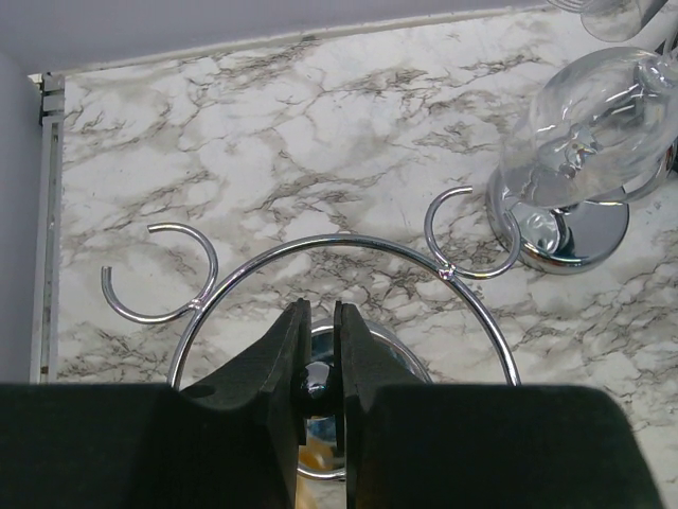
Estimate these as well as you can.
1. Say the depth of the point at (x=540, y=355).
I'd say 40.4 centimetres.
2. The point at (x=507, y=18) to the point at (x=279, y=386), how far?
Roughly 60.1 centimetres.
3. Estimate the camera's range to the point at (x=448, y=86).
About 49.6 centimetres.
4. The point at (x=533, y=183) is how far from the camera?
It's roughly 24.2 centimetres from the lens.
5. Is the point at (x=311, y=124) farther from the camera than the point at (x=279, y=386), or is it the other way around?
The point at (x=311, y=124), by depth.
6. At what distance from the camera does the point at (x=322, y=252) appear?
It's 43.5 centimetres away.
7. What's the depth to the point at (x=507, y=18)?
Roughly 52.7 centimetres from the viewpoint.
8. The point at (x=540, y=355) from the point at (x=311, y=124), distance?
Close to 34.8 centimetres.
